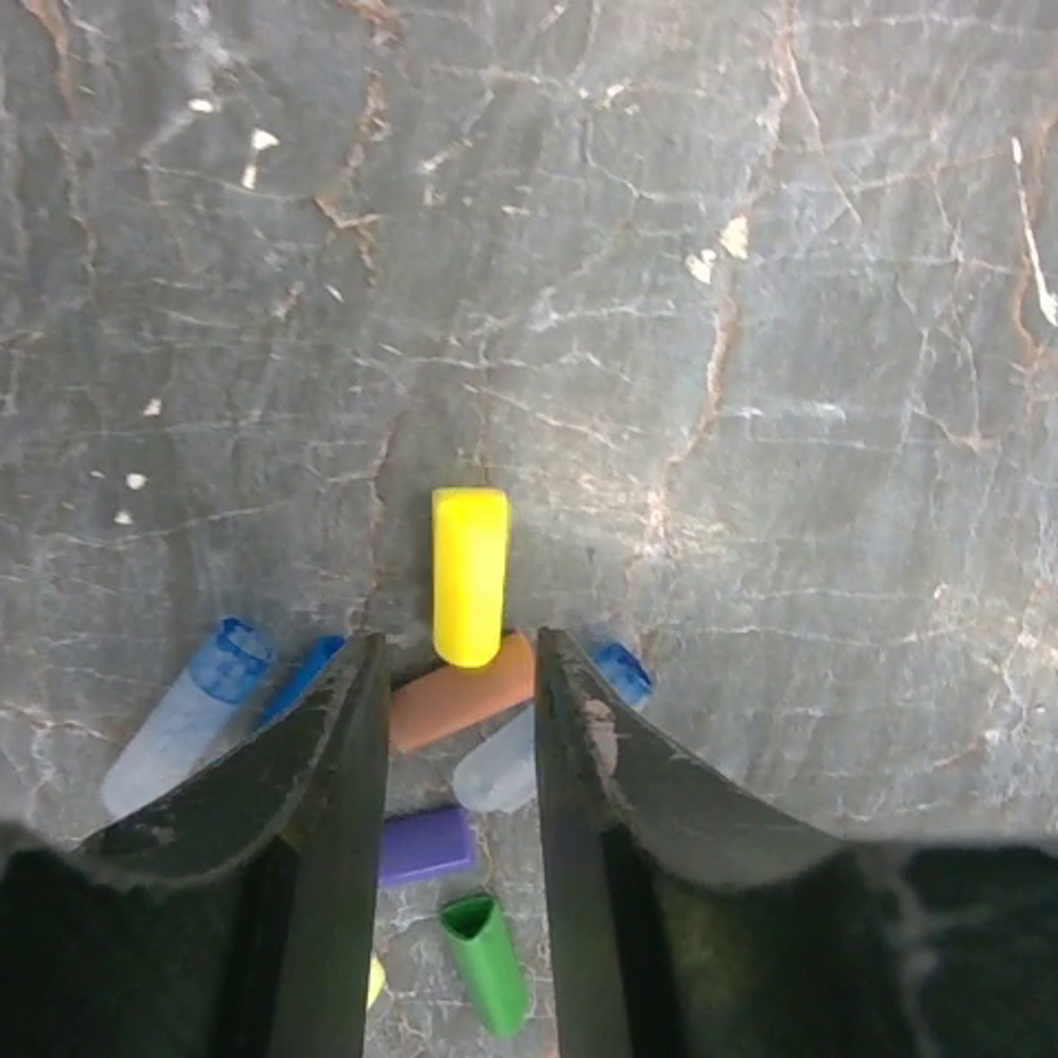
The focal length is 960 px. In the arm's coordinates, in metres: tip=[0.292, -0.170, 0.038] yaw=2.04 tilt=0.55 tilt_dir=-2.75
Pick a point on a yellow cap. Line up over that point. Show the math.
Yellow cap: pixel (468, 508)
Where the gripper would land: (456, 604)
Offset right in the picture ≈ 0.003 m
Offset up in the picture ≈ 0.017 m
Picture right, in the arm's axes = (cos(yaw), sin(yaw)) = (cos(2.04), sin(2.04)) = (-0.452, 0.892)
Picture up, in the arm's axes = (-sin(yaw), cos(yaw)) = (-0.892, -0.452)
Move = offset right · picture right + offset up · picture up = 0.003 · (-0.452, 0.892) + 0.017 · (-0.892, -0.452) = (-0.017, -0.005) m
New position = tip + move = (0.292, -0.170) + (-0.017, -0.005) = (0.275, -0.175) m
Length of the move = √((-0.017)² + (-0.005)²) = 0.018 m
Lined up already (within 0.02 m)? 0.018 < 0.02, so yes
